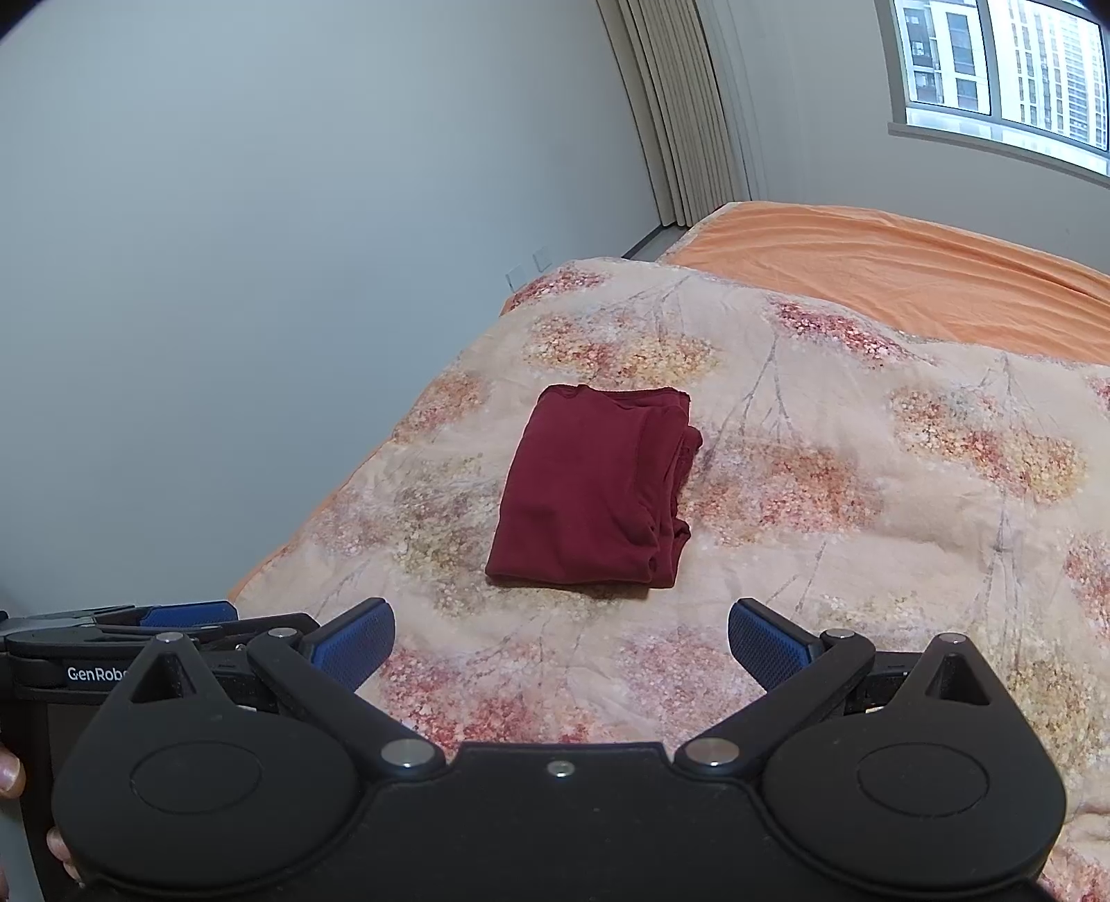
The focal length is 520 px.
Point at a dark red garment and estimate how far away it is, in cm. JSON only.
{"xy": [599, 471], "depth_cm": 58.9}
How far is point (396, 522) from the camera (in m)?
0.669
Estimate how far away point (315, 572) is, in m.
0.639
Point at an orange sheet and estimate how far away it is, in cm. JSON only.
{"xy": [927, 279], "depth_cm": 90.6}
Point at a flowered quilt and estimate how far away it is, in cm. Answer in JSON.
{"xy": [884, 483], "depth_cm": 49.5}
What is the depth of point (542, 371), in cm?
76.3
